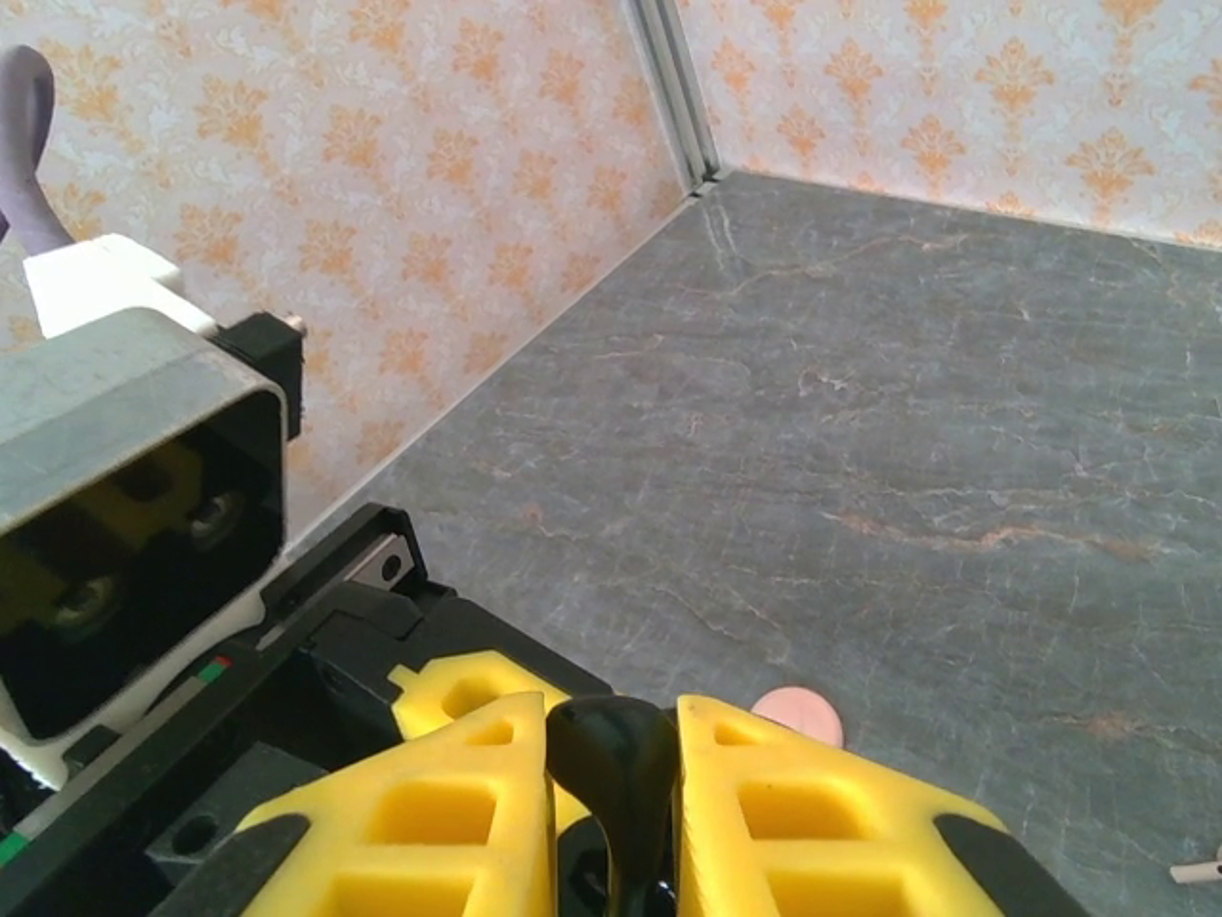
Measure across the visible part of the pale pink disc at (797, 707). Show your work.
True span ≈ 4.0 cm
Opposite edges: (766, 694), (841, 727)
Apparent span = √((841 - 766)² + (727 - 694)²) = 82 px
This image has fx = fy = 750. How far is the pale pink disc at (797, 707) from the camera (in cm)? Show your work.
Depth = focal length × true span / apparent span = 750 × 4.0 / 82 = 36.6 cm
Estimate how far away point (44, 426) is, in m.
0.08
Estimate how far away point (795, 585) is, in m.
0.45
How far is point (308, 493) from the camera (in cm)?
72.6
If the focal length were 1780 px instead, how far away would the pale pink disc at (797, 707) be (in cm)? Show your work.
Depth = focal length × true span / apparent span = 1780 × 4.0 / 82 = 86.8 cm
